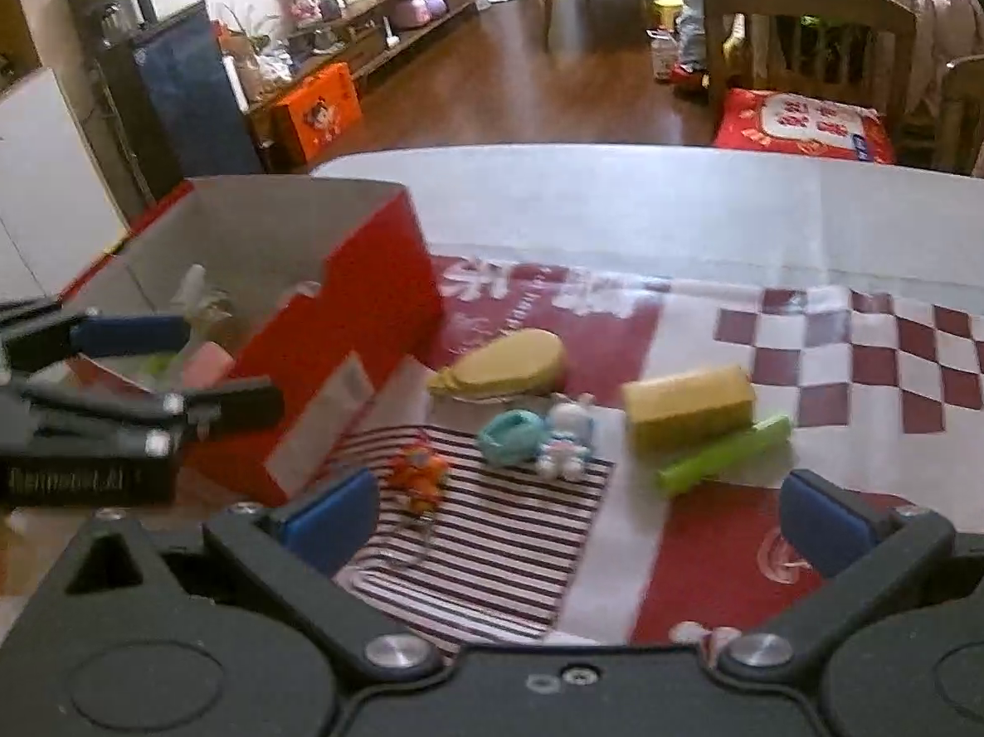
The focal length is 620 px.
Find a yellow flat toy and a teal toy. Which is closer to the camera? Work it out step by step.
Yellow flat toy: at (504, 365), depth ≈ 38.9 cm
Teal toy: at (513, 436), depth ≈ 34.4 cm
Depths: 34.4 < 38.9
Answer: teal toy
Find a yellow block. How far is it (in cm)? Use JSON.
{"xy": [691, 399], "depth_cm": 33.4}
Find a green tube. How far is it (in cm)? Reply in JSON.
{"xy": [724, 453], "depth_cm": 32.4}
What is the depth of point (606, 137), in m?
2.316
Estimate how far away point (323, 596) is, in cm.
6.5
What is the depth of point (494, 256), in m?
0.512
